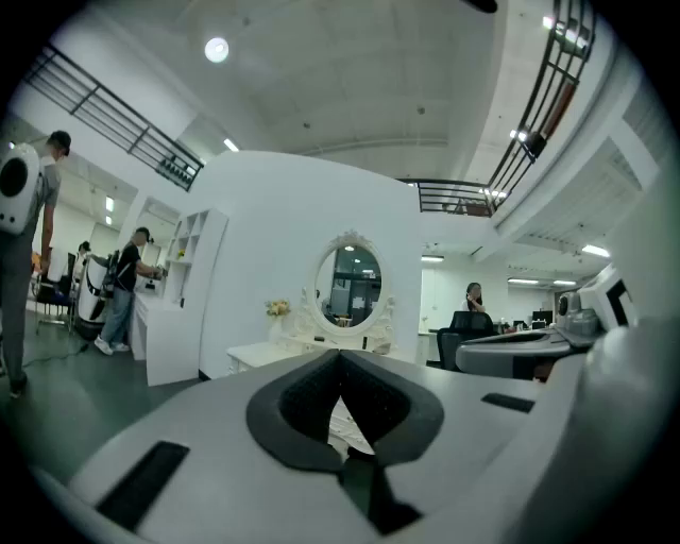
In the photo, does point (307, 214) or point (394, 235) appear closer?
point (394, 235)

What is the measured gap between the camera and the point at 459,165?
3620mm

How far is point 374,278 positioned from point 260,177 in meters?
1.783

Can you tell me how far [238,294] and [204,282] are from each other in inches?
21.07

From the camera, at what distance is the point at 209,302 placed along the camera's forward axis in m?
1.429

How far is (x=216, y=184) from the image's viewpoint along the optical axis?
2.004 meters

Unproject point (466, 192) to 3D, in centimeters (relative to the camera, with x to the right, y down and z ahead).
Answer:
(293.7, -182.2, 291.3)

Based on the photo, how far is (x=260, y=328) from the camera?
3.899ft

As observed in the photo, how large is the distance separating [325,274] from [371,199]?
0.691 meters

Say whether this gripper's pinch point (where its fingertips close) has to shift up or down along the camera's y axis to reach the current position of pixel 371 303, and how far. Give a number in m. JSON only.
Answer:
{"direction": "down", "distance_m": 0.151}

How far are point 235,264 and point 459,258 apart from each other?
14.992 feet

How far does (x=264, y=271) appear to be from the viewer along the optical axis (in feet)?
4.258

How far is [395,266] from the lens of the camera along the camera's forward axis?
1.016m

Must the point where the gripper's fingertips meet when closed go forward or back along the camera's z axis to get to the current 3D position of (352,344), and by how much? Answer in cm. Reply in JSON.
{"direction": "forward", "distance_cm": 82.0}

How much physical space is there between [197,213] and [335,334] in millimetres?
2124

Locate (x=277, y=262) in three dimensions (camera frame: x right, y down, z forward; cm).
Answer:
(-50.9, -7.2, 127.5)

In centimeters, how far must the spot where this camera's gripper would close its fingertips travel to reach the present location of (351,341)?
92.0

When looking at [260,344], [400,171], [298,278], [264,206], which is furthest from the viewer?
[400,171]

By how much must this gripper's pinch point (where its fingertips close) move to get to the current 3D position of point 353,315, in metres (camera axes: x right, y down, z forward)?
(0.081, 0.229, 0.909)

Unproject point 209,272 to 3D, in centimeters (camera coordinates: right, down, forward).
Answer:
(-141.9, 1.0, 148.1)

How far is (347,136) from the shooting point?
4092 millimetres

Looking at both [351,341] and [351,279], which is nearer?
[351,341]

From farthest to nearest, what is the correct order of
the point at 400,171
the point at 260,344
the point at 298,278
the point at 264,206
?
the point at 400,171, the point at 264,206, the point at 298,278, the point at 260,344

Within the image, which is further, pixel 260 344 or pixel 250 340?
pixel 250 340

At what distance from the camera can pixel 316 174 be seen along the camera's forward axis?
56.04 inches

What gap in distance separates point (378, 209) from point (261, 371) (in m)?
1.243

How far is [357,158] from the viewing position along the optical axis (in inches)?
182.49
